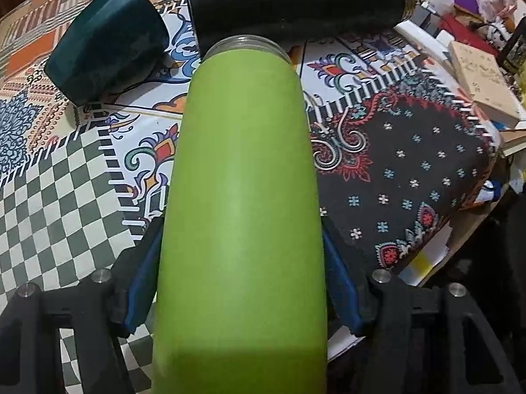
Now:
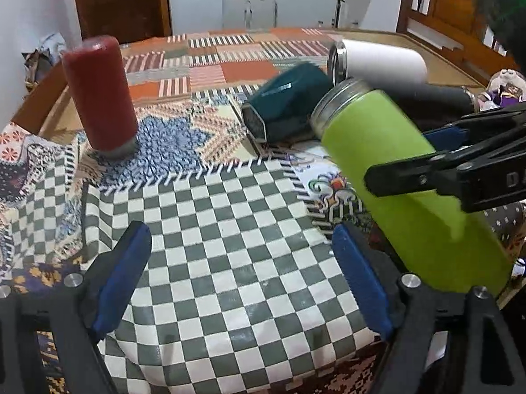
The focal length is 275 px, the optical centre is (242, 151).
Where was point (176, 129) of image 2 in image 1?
[14, 111]
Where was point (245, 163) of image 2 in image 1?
[62, 142]
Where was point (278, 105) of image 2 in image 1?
[71, 61]
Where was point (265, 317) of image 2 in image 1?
hidden
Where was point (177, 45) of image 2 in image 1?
out of view
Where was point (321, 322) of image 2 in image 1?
[136, 365]
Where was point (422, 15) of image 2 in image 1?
out of view
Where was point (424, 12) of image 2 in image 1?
out of view
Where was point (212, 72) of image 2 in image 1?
hidden
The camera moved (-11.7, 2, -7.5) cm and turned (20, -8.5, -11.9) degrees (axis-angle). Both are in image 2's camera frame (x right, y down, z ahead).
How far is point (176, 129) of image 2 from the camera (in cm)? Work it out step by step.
In image 1: (14, 111)
Lens distortion: too large to triangulate
Depth: about 32.3 cm
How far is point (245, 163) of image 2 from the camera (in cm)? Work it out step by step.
In image 1: (62, 142)
Lens distortion: too large to triangulate
Depth: about 27.0 cm
